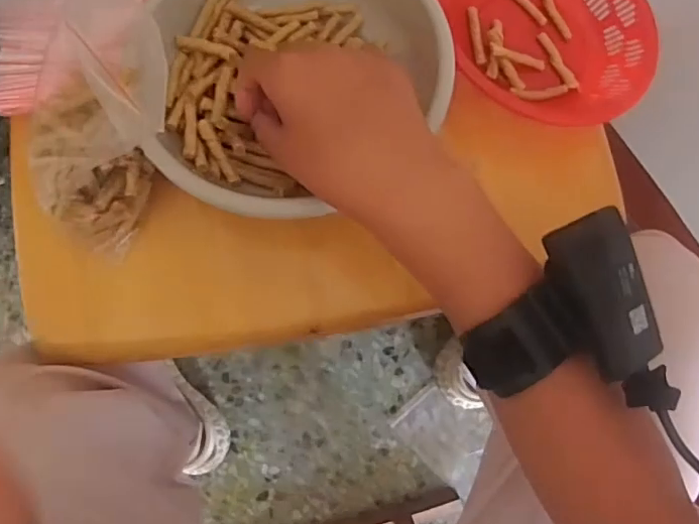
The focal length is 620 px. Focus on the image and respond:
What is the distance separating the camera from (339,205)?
297mm

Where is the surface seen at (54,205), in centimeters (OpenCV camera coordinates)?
(-18.2, -3.7, 35.2)

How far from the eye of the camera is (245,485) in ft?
2.593

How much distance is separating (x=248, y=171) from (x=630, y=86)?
26.2cm

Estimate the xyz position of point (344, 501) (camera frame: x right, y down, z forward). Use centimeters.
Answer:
(-0.7, 32.0, 78.7)

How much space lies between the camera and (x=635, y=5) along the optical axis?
1.288ft

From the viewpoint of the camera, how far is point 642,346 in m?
0.242

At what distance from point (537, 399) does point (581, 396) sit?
0.020 metres

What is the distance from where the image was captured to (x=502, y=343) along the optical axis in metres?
0.265

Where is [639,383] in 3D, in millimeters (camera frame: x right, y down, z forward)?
(127, 52, 246)

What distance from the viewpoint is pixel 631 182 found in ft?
2.330

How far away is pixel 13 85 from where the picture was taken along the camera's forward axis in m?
0.381

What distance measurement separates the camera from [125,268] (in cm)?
38.3

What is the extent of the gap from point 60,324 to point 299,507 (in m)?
0.510

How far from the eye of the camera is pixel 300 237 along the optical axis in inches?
15.61

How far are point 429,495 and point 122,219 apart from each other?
23.48 inches
